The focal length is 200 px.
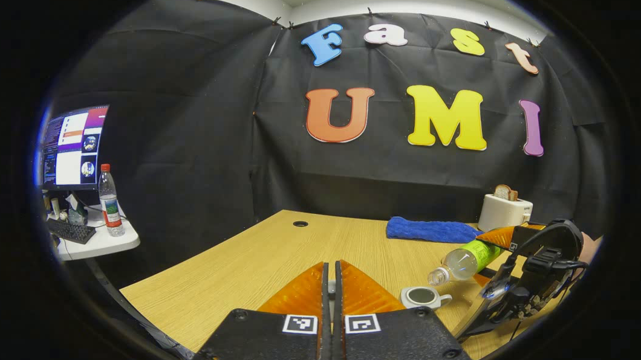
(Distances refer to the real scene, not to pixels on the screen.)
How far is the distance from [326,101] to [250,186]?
618 mm

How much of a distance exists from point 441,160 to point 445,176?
7.6 centimetres

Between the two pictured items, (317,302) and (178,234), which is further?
(178,234)

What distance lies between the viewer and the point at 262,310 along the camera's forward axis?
76mm

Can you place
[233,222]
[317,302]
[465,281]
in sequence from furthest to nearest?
[233,222]
[465,281]
[317,302]

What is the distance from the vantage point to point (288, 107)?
0.907 m

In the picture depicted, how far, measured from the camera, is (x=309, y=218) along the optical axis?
2.577 feet

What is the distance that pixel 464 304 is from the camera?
0.205 m

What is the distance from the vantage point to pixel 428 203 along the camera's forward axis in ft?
2.262

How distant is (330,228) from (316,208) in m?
0.220

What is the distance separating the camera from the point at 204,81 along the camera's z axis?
2.214 ft

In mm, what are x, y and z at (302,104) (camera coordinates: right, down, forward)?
(-96, -432, 901)

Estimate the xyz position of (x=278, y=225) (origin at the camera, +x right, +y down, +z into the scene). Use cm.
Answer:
(-15.4, 18.7, 67.1)

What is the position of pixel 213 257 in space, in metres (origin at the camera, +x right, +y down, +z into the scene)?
(-0.261, 0.209, 0.382)

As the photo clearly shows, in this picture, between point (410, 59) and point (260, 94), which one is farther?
point (260, 94)

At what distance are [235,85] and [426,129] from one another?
3.075 feet

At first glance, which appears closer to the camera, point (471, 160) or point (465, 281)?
point (465, 281)

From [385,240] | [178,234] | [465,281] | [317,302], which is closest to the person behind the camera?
[317,302]

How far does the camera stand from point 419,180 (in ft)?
2.275

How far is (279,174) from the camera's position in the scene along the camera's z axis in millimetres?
947

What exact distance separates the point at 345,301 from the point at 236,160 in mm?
922

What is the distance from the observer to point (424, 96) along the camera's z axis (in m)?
0.673

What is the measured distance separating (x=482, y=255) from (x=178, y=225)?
3.212 feet
